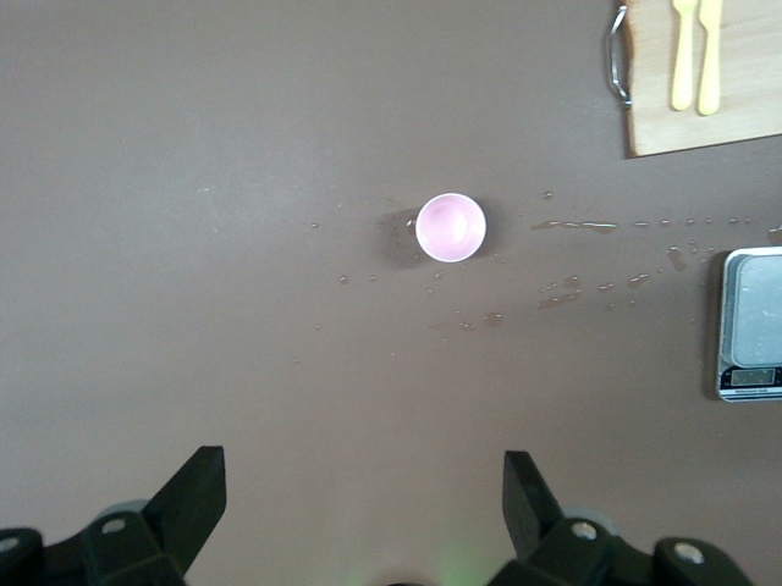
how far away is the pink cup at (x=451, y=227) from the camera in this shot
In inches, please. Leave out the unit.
23.4
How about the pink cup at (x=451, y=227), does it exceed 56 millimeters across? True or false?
true
